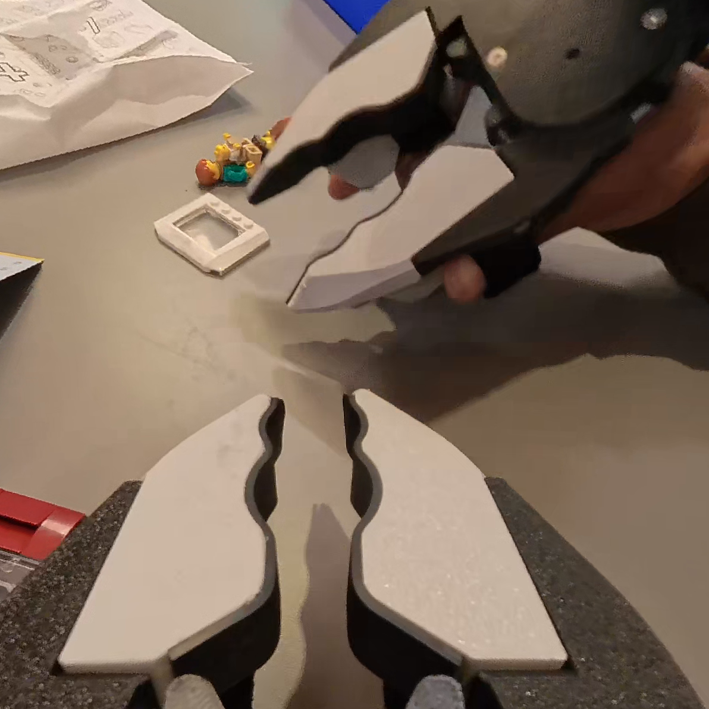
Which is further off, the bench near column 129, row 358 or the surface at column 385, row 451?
The bench near column 129, row 358.
